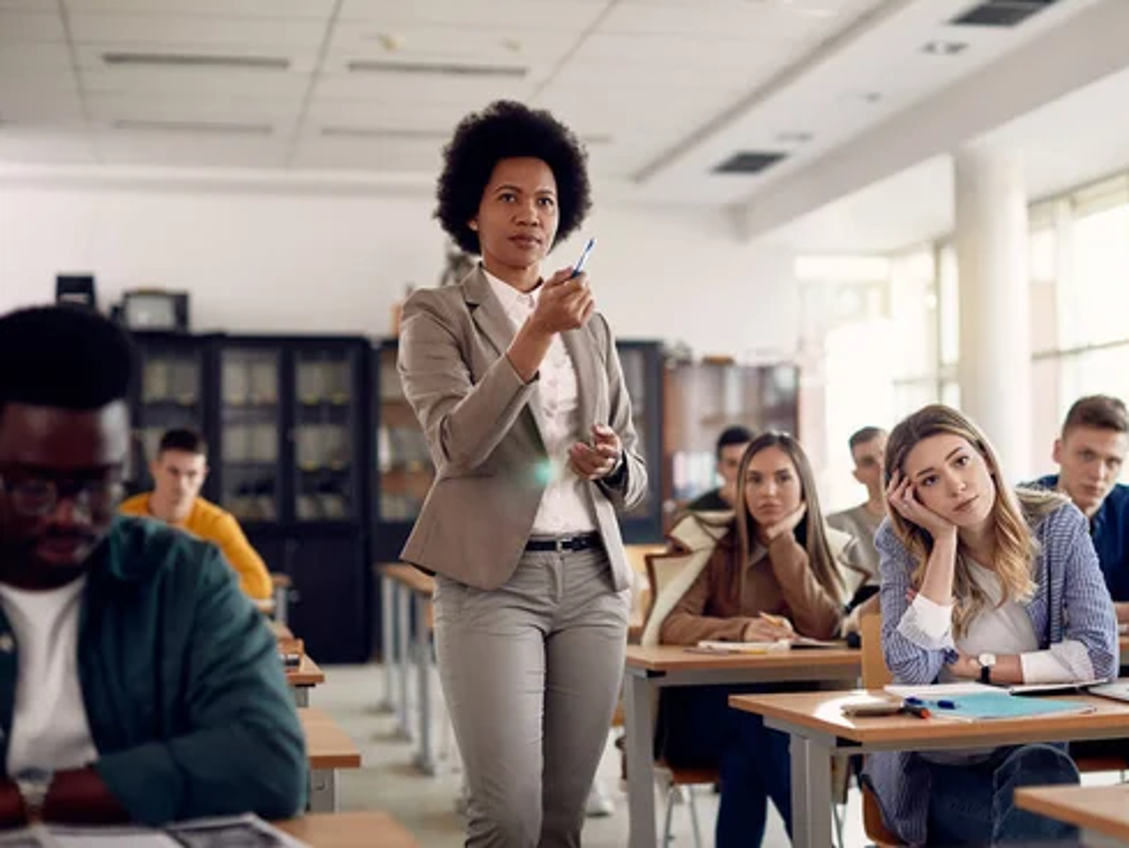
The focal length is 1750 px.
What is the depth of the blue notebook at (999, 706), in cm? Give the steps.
Edges: (921, 708), (1083, 702)
Real span ≈ 25.9 cm
Span in the image = sqrt((1083 - 921)^2 + (708 - 702)^2) = 162 px
Distance from the camera = focal length * real span / span in the image = 1750 * 25.9 / 162 = 279.8 cm
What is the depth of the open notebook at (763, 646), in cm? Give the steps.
Edges: (694, 647), (847, 644)
Real span ≈ 38.0 cm
Span in the image = sqrt((847 - 694)^2 + (647 - 644)^2) = 153 px
Distance from the camera = focal length * real span / span in the image = 1750 * 38.0 / 153 = 434.6 cm
